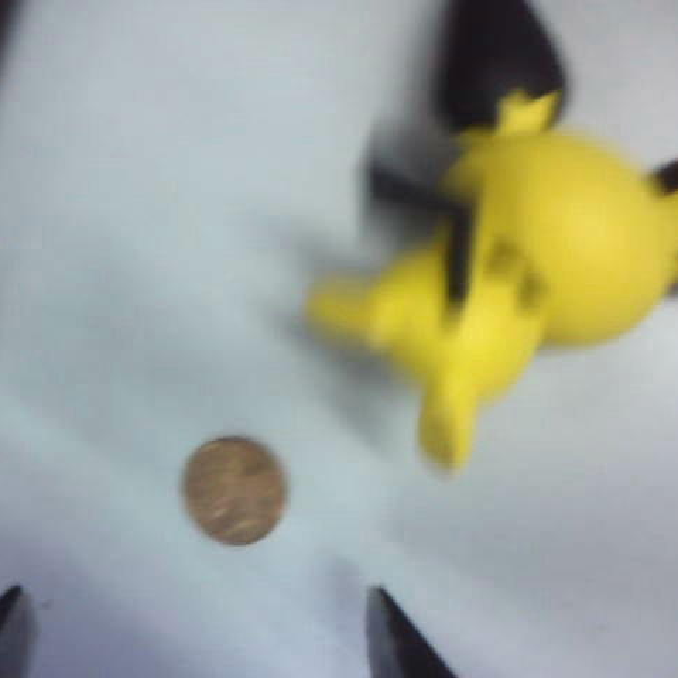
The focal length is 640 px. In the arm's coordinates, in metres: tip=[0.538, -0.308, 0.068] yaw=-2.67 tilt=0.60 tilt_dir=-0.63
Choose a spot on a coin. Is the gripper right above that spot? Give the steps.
Coin: pixel (235, 483)
Where the gripper would land: (245, 550)
Error right in the image ~ -0.002 m
Error up in the image ~ 0.011 m
Image right, in the arm's axes = (cos(yaw), sin(yaw)) = (cos(-2.67), sin(-2.67)) = (-0.891, -0.454)
Image up, in the arm's axes = (-sin(yaw), cos(yaw)) = (0.454, -0.891)
Move = error right * image right + error up * image up = -0.002 * (-0.891, -0.454) + 0.011 * (0.454, -0.891) = (0.007, -0.009) m
New position = tip + move = (0.538, -0.308) + (0.007, -0.009) = (0.545, -0.317) m
Length of the move = sqrt(0.007**2 + (-0.009)**2) = 0.011 m
Lined up (within 0.02 m)? 0.011 < 0.02, so yes
